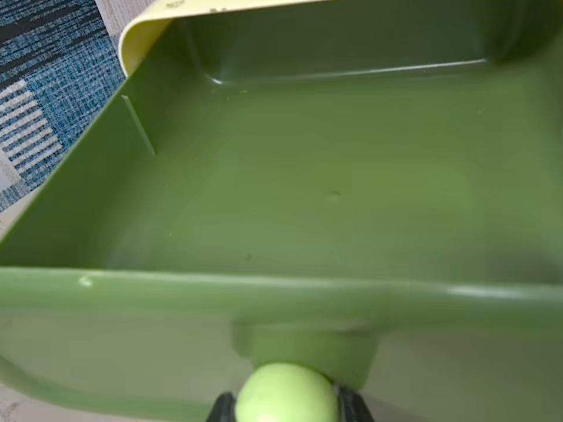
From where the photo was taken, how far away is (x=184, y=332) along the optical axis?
86 millimetres

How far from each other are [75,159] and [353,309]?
121 mm

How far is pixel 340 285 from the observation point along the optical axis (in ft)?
0.24

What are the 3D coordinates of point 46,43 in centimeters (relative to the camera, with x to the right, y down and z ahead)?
(-32.4, -21.6, 54.9)

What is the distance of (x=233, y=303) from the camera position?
3.05 inches

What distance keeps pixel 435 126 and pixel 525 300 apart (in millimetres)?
126

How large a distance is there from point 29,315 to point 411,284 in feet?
0.28

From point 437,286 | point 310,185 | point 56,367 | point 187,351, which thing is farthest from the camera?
point 310,185

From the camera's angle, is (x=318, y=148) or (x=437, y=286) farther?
(x=318, y=148)

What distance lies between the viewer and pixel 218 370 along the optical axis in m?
0.10

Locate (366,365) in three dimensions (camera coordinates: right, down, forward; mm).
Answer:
(18, 30, 83)

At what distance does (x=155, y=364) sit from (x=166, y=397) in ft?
0.07

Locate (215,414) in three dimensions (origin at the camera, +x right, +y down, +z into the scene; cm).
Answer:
(-1.4, 4.1, 8.8)

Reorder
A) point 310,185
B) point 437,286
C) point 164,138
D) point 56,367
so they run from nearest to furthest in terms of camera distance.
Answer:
point 437,286 < point 56,367 < point 310,185 < point 164,138

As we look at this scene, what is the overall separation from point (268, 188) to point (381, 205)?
5.0 centimetres

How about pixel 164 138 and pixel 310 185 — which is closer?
pixel 310 185

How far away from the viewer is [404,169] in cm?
16.3

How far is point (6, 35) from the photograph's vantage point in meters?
0.51

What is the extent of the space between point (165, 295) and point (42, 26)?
0.60 metres

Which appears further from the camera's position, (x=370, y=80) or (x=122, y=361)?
(x=370, y=80)

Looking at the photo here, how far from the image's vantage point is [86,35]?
586 mm

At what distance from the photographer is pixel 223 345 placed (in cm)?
8.8

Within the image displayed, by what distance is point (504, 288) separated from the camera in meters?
0.07
